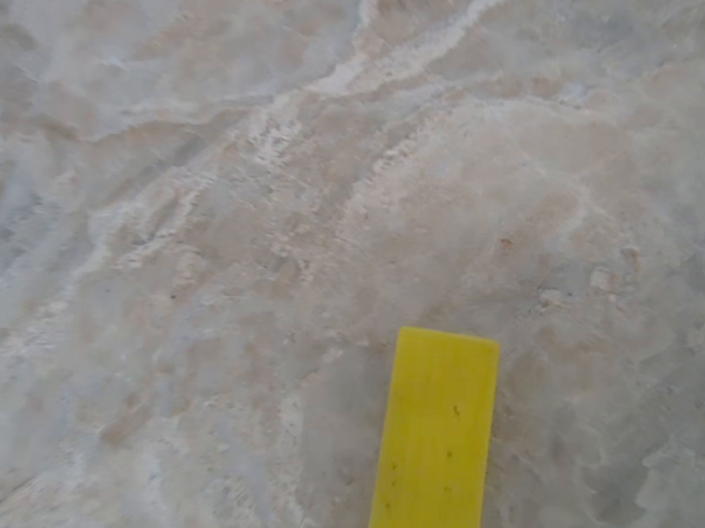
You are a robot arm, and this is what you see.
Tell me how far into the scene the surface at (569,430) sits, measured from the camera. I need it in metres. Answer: Approximately 0.164 m
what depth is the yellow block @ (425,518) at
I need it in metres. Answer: Approximately 0.148 m
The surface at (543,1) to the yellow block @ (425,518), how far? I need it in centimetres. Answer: Approximately 16.9 cm
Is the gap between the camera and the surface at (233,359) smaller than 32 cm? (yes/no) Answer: Yes
